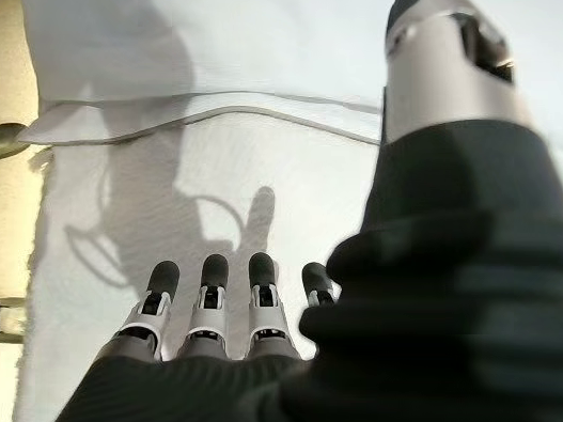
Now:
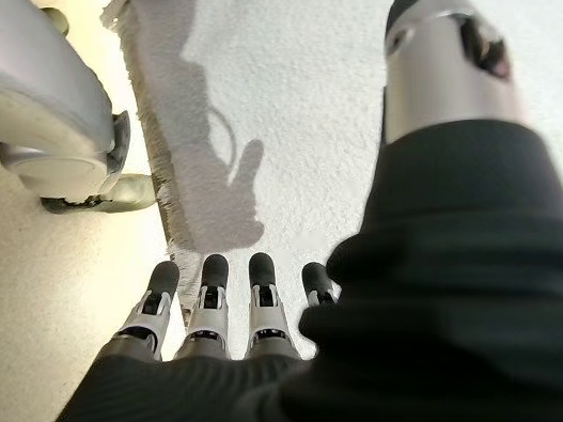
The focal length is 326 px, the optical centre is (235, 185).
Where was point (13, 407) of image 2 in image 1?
out of view
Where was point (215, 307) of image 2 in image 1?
on the gripper
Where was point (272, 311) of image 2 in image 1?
on the gripper
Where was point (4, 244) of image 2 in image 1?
out of view
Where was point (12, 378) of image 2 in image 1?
out of view
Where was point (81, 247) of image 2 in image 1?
out of view
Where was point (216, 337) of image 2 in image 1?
on the gripper
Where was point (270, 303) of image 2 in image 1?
on the gripper
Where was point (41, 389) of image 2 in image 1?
out of view
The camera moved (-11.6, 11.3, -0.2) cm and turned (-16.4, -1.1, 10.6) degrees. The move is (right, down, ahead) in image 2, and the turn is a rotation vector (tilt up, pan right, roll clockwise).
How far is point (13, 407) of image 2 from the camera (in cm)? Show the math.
Same point in image 1: out of view, so can't triangulate
Depth by eye ≈ 48.4 cm
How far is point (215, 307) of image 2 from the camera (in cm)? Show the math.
Same point in image 1: it moves with the camera, so can't triangulate
Depth by eye ≈ 10.5 cm
